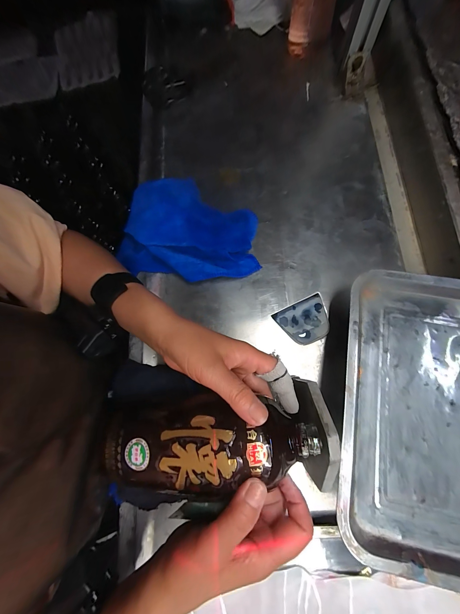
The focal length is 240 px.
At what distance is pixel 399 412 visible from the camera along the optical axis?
27.0 centimetres

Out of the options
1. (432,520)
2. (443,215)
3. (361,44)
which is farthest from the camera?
(361,44)

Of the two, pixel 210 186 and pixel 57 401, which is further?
pixel 210 186

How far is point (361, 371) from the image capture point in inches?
11.06

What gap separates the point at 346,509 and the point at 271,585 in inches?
5.78

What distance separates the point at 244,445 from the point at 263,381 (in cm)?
8.1

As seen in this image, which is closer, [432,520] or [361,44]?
[432,520]

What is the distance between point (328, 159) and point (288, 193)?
0.112 meters

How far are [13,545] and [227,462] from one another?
0.161m

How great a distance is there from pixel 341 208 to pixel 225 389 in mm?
368

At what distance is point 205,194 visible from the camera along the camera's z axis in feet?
1.371

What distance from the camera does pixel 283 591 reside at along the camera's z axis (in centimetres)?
27.4

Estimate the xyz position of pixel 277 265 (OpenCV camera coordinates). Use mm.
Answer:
(76, -67, 379)

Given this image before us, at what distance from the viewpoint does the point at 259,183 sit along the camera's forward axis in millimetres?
422

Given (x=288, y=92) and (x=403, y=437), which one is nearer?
(x=403, y=437)

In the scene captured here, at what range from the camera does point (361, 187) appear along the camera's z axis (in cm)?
41.1

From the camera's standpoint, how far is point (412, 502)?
0.808 feet

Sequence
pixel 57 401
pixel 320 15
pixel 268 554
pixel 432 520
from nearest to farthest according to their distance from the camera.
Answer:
pixel 268 554, pixel 57 401, pixel 432 520, pixel 320 15

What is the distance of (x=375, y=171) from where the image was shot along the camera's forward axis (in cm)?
42.0

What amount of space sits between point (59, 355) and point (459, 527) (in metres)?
0.436

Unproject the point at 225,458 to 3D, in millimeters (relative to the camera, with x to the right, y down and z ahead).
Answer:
(-3, 120, 186)

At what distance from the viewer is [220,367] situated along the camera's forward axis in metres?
0.201

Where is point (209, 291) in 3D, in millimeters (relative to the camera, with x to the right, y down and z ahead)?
(-32, -25, 371)
